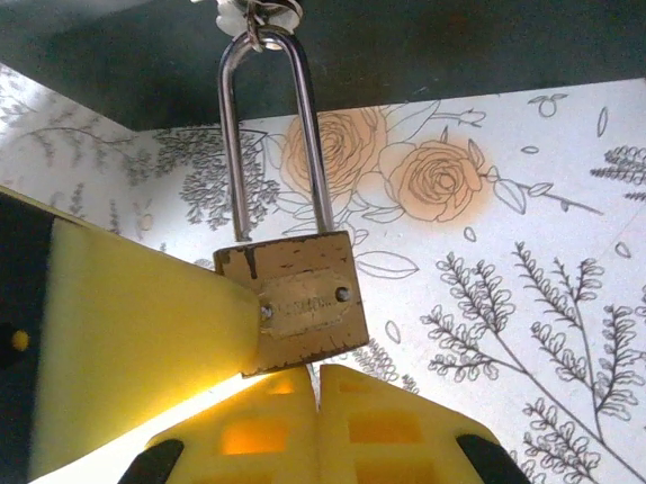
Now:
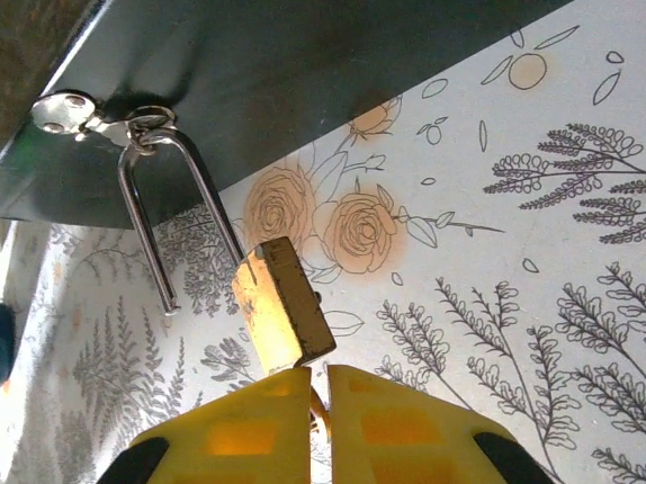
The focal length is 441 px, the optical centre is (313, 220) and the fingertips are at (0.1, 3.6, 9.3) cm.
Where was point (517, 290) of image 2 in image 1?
[603, 270]
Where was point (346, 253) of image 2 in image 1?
[413, 198]
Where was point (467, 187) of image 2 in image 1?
[573, 165]
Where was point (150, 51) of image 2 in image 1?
out of view
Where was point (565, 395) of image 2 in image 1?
[630, 371]
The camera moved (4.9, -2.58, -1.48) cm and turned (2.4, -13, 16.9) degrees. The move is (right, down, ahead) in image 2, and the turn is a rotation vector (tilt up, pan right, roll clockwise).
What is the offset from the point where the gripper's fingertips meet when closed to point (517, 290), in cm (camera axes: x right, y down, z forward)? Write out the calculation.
Match in image 1: (603, 270)
Lens distortion: small
Without the rotation = (603, 270) rotated by (-2.4, 13, -16.9) degrees = (780, 179)
Parallax in x = 780 − 517 = 263 px
Pixels from centre = 780 − 313 = 467 px
Depth = (focal length × move right − pixels from centre × move ahead) ÷ parallax = (441 × 4.9 − 467 × (-1.48)) ÷ 263 = (2160.9 − (-691.16)) ÷ 263 = 2852.06 ÷ 263 = 10.8 cm
Right of the camera = (x − centre x) × depth ÷ focal length = (517 − 313) × 10.8 ÷ 441 = 5.0 cm
Down from the camera = (y − centre y) × depth ÷ focal length = (290 − 220) × 10.8 ÷ 441 = 1.7 cm
Offset = (right, down, depth) − fingertips = (5.0, 1.7, 10.8) − (0.1, 3.6, 9.3) = (4.9, -1.9, 1.5) cm
Is that point where the fingertips would close? no
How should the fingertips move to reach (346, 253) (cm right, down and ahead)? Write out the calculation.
Match in image 1: (413, 198)
Lens distortion: small
Without the rotation = (413, 198) rotated by (-2.4, 13, -16.9) degrees = (515, 170)
Parallax in x = 515 − 346 = 169 px
Pixels from centre = 515 − 313 = 202 px
Depth = (focal length × move right − pixels from centre × move ahead) ÷ parallax = (441 × 4.9 − 202 × (-1.48)) ÷ 169 = (2160.9 − (-298.96)) ÷ 169 = 2459.86 ÷ 169 = 14.6 cm
Right of the camera = (x − centre x) × depth ÷ focal length = (346 − 313) × 14.6 ÷ 441 = 1.1 cm
Down from the camera = (y − centre y) × depth ÷ focal length = (253 − 220) × 14.6 ÷ 441 = 1.1 cm
Offset = (right, down, depth) − fingertips = (1.1, 1.1, 14.6) − (0.1, 3.6, 9.3) = (1.0, -2.5, 5.3) cm
Is that point where the fingertips would close? no
